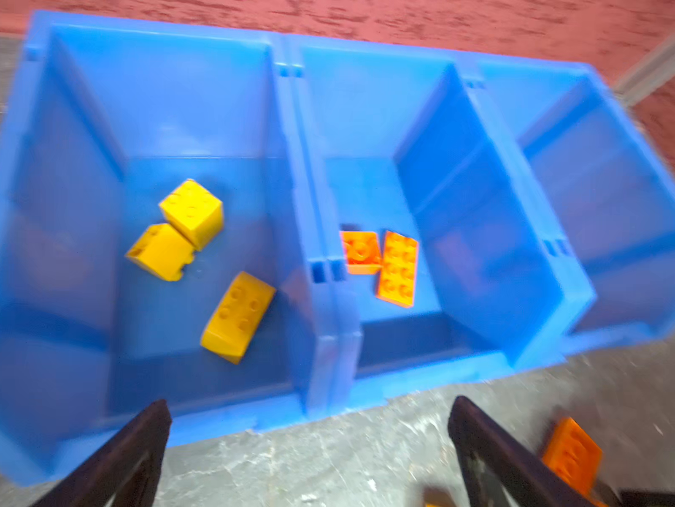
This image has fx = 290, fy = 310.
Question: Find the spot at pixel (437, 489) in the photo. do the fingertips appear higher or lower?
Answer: higher

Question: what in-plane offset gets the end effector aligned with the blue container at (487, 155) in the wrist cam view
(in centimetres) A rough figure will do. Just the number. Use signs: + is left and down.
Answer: -14, -5

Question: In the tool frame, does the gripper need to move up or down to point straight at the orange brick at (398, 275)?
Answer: down

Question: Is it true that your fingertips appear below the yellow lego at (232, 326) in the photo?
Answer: yes

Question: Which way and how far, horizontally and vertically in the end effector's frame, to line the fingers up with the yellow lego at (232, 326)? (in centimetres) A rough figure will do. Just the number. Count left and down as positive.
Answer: 5, 5

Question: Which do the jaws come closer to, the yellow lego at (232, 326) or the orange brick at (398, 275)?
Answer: yellow lego

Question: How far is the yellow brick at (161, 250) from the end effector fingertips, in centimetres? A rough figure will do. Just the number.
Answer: 17

